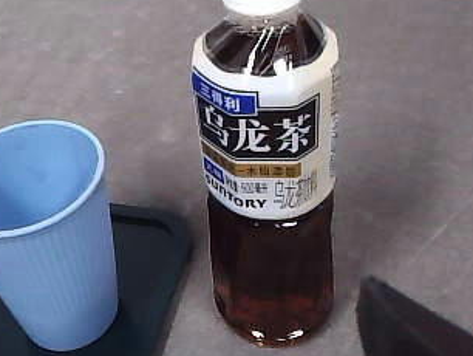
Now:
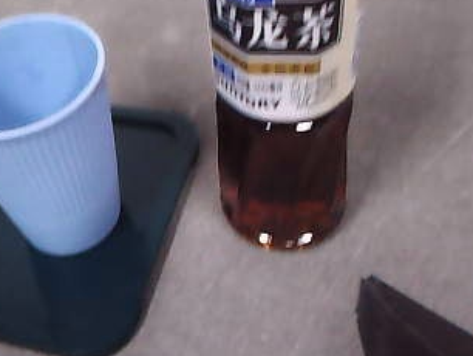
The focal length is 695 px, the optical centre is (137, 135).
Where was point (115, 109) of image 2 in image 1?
[113, 207]
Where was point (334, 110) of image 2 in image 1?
[316, 209]
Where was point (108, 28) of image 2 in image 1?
[108, 128]
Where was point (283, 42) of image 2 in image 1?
[266, 147]
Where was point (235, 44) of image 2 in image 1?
[223, 148]
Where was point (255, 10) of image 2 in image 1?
[240, 118]
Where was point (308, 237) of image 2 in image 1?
[298, 333]
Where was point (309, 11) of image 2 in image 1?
[288, 120]
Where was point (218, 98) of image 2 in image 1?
[209, 197]
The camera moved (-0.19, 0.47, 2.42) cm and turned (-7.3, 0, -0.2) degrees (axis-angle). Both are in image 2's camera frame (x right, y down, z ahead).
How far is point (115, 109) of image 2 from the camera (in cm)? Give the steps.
Match in image 1: (113, 207)
Lens distortion: small
With the camera's turn undone = (113, 207) rotated by (7.3, 0, 0.2) degrees = (113, 118)
Parallax in y = 118 - 109 = 9 px, too small to triangulate
Estimated depth ~ 43.7 cm
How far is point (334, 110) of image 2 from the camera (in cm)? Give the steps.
Match in image 1: (316, 209)
Lens distortion: small
With the camera's turn undone = (316, 209) rotated by (7.3, 0, 0.2) degrees = (315, 121)
Parallax in x = 315 - 334 = -19 px
Pixels from centre = 315 - 137 = 178 px
Depth = (focal length * move right - pixels from centre * move ahead) / parallax = (695 * (-0.19) - 178 * 2.42) / (-19) = (-132.05 - 430.76) / (-19) = -562.81 / (-19) = 29.6 cm
